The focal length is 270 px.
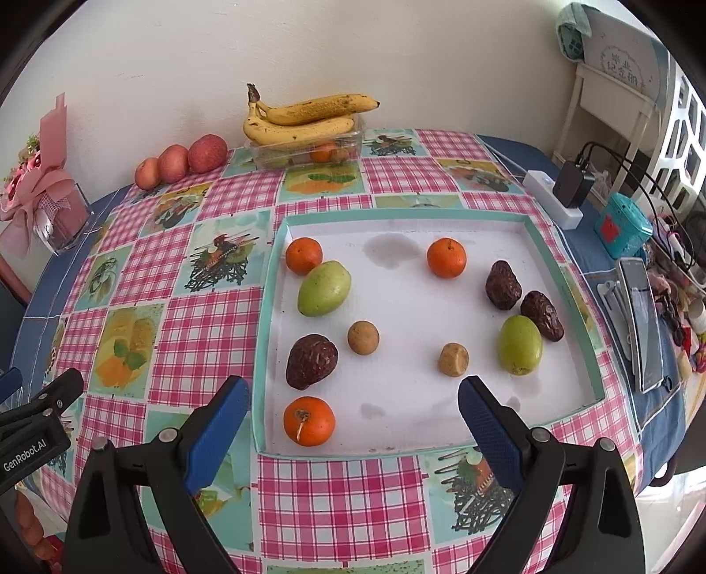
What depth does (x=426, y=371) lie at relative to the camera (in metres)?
0.208

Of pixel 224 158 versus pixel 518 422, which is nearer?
pixel 518 422

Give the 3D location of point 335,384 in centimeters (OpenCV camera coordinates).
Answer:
(-1.3, 6.3, 20.6)

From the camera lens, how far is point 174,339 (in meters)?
0.234

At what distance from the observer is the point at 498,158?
1.327 ft

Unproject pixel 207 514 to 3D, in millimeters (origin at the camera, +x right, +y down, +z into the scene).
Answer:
(-115, 168, 143)

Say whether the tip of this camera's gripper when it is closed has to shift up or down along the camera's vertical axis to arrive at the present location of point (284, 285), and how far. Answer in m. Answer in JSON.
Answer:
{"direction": "up", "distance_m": 0.054}

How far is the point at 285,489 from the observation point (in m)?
0.162

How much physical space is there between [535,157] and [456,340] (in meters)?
0.517

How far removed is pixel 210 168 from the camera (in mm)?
411

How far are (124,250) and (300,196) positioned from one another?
30.7 cm

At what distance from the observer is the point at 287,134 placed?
32.8cm

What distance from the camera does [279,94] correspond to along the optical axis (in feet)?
1.268

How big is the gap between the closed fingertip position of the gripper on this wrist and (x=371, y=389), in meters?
0.080

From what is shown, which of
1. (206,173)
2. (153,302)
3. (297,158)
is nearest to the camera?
(153,302)

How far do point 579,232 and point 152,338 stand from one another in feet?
1.941

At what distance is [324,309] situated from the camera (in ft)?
0.717

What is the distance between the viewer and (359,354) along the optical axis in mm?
208

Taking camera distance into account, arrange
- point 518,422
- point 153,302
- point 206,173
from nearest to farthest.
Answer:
point 518,422
point 153,302
point 206,173

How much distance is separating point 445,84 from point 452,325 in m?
0.486

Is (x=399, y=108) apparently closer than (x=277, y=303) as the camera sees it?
No

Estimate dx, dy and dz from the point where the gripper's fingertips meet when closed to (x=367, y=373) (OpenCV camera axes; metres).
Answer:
(0.012, 0.019, 0.080)

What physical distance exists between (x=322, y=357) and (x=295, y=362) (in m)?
0.021

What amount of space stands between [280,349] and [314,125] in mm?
321

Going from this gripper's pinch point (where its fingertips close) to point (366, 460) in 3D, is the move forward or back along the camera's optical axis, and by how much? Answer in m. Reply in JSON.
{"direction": "forward", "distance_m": 0.045}

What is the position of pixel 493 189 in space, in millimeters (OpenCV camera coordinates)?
(206, -165, 328)

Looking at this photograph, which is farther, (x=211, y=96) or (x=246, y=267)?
(x=211, y=96)
